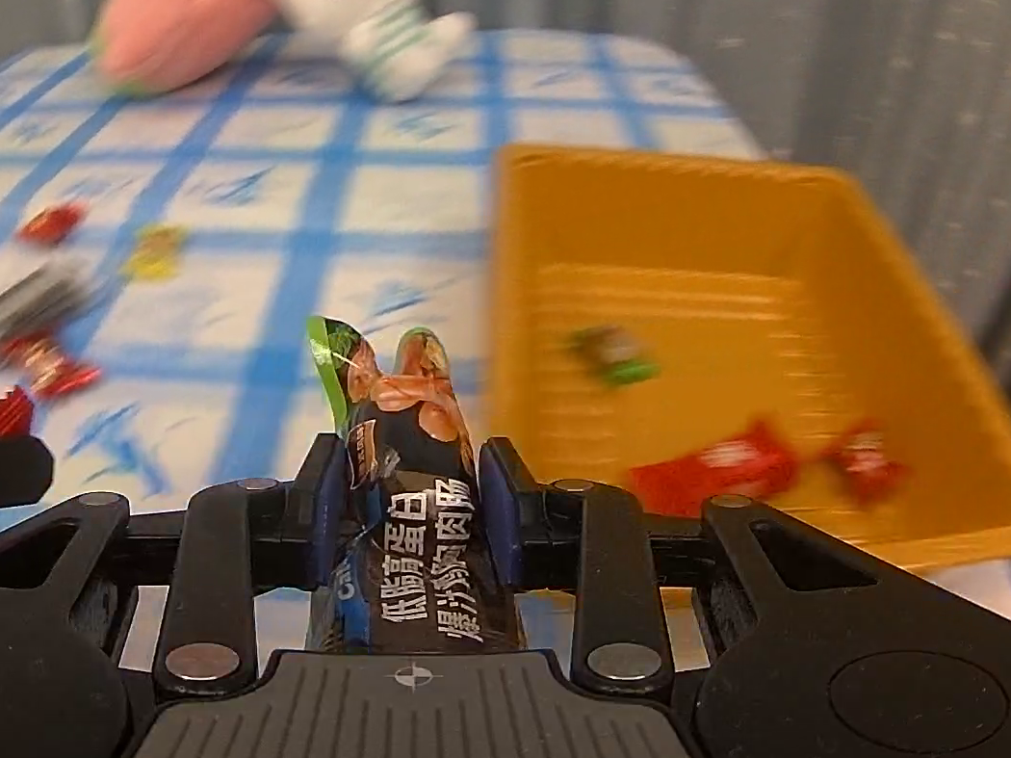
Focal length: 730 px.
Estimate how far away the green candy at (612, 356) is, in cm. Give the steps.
Real size ≈ 3.5 cm
Endpoints: (588, 328), (635, 383)
Apparent size = √((635 - 588)² + (383 - 328)²) = 72 px
Depth = focal length × real size / apparent size = 730 × 3.5 / 72 = 35.5 cm
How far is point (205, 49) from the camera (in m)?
0.598
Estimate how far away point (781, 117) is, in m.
0.837
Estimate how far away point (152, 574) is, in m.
0.084
